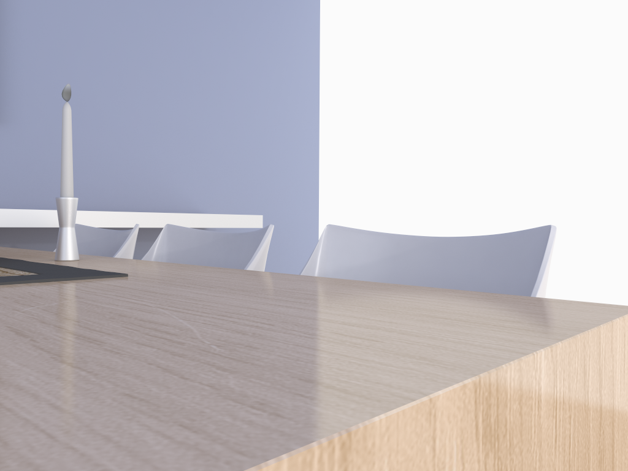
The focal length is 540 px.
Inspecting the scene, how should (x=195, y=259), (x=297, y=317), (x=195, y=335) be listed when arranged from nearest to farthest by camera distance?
(x=195, y=335) → (x=297, y=317) → (x=195, y=259)

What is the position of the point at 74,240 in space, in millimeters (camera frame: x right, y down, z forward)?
(-471, 9, 1069)

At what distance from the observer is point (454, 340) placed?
0.34 metres

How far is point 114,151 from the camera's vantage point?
8.41 feet

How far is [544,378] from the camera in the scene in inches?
12.4

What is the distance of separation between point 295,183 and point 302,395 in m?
3.23

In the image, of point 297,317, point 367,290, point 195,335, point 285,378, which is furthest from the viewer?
point 367,290

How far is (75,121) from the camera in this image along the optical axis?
95.7 inches

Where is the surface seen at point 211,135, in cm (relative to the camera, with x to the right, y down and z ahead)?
(-56, -55, 296)

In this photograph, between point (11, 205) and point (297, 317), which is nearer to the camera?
point (297, 317)

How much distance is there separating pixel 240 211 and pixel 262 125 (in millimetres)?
541

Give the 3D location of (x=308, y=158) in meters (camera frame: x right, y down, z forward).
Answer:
(-0.04, -0.50, 3.50)

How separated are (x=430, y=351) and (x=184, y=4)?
9.57 ft

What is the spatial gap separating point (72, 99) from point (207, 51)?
2.68 feet

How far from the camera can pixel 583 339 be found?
14.3 inches

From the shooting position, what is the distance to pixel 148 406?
21cm

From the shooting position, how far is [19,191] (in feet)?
7.45

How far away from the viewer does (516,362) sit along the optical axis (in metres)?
0.29

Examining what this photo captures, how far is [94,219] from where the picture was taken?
203cm

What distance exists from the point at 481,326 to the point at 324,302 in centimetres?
16

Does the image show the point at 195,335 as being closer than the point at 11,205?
Yes

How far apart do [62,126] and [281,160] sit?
2304 millimetres

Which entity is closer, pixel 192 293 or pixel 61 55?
pixel 192 293
